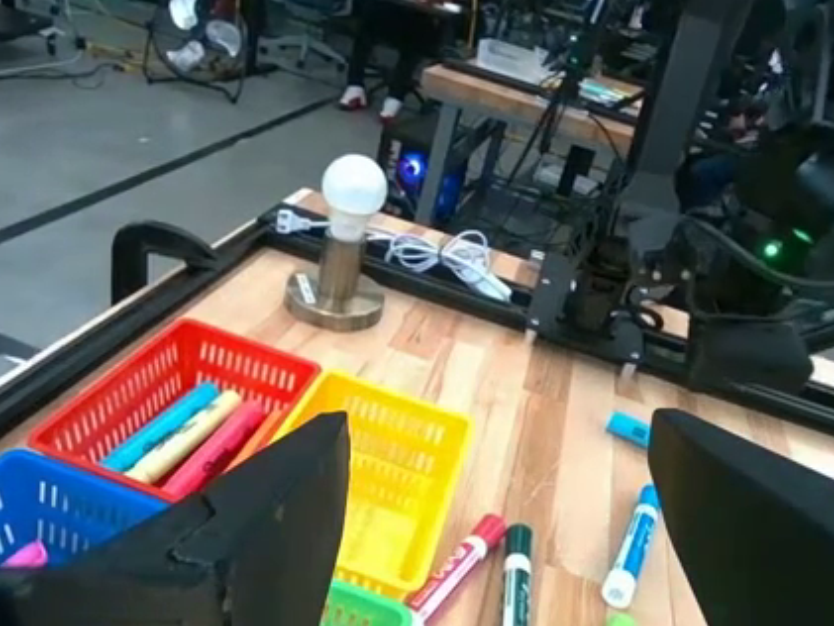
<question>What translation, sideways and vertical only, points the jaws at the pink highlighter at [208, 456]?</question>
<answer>left by 167 mm; down by 163 mm</answer>
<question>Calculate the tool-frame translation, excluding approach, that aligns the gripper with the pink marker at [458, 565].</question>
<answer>left by 4 mm; down by 217 mm</answer>
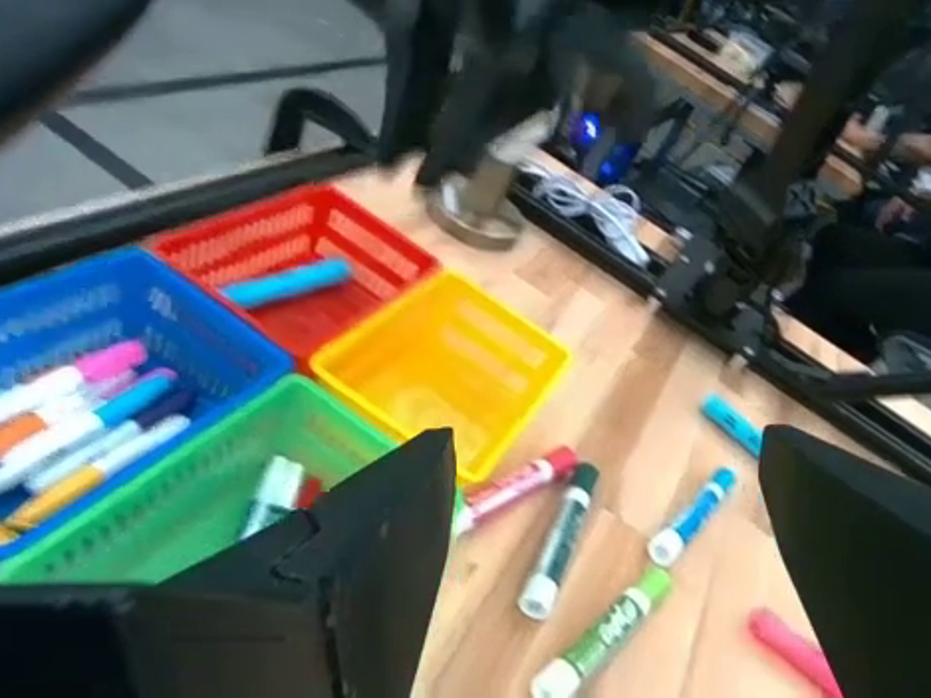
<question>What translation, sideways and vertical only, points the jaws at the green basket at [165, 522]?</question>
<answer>left by 190 mm; down by 120 mm</answer>
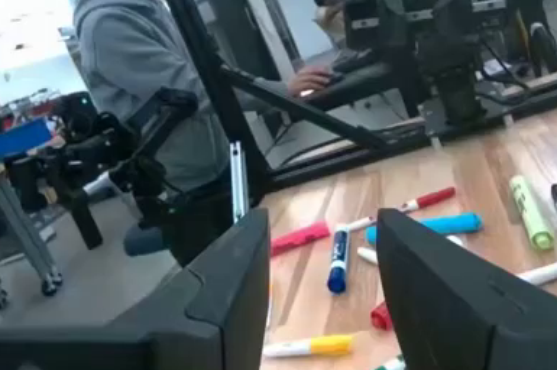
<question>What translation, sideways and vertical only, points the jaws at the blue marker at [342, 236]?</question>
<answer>right by 61 mm; down by 233 mm</answer>
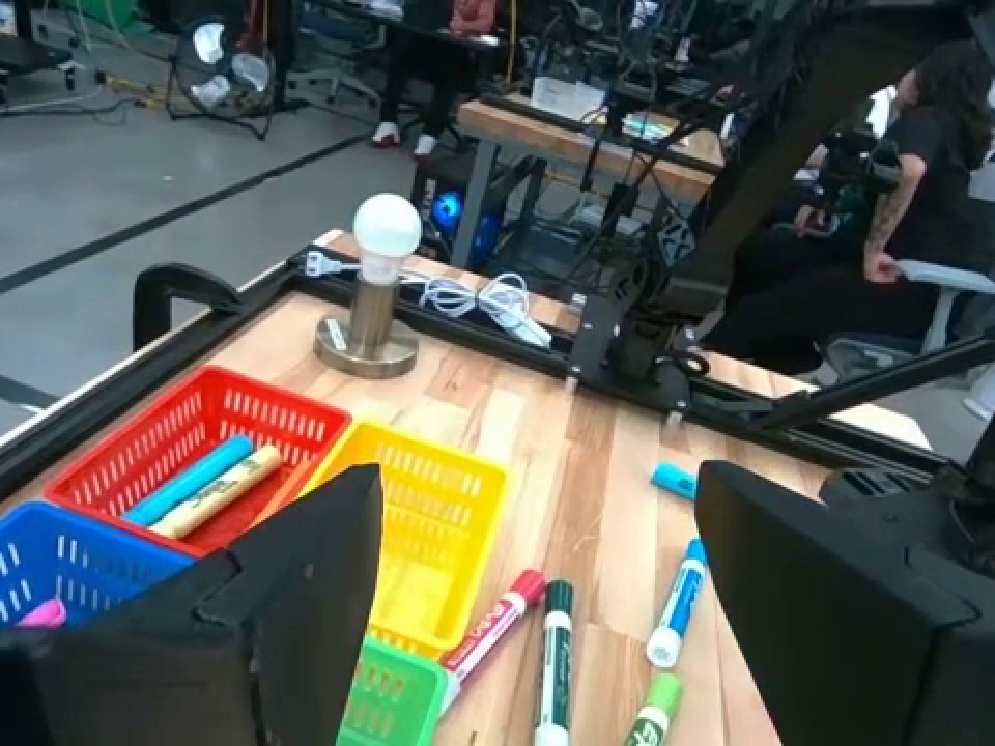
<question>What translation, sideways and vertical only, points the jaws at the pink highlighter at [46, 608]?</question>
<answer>left by 231 mm; down by 167 mm</answer>
